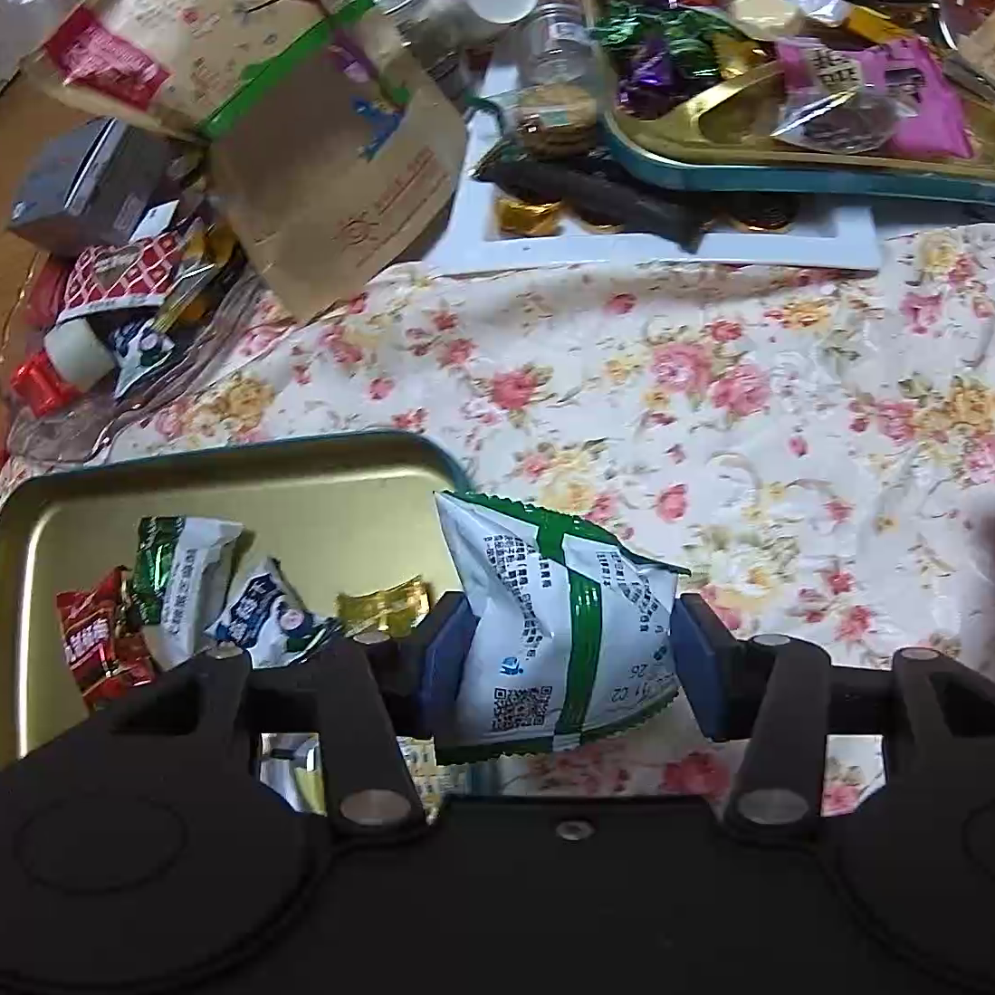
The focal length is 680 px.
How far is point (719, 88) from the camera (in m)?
0.298
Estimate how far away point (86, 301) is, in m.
0.318
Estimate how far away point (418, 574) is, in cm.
29.1
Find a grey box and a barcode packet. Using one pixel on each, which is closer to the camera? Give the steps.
Grey box: pixel (90, 185), depth ~ 30.9 cm
Barcode packet: pixel (568, 663), depth ~ 13.5 cm
Comparison: 13.5 < 30.9
Answer: barcode packet
